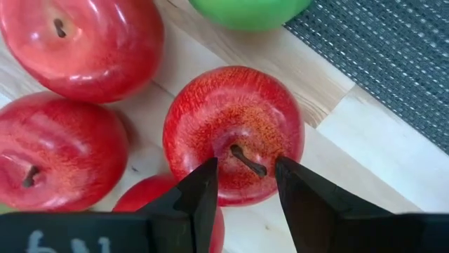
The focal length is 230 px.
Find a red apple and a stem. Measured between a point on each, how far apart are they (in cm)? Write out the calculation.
Red apple: pixel (85, 43), depth ~ 11.0 cm
Stem: pixel (257, 168), depth ~ 10.8 cm
Difference across the image ~ 10.3 cm
Depth difference = 11.0 - 10.8 = 0.2 cm
Distance = sqrt(difference across the image**2 + depth difference**2) = sqrt(10.3**2 + 0.2**2) = 10.3 cm
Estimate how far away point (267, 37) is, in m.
0.160
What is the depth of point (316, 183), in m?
0.076
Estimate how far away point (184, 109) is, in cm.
11.1
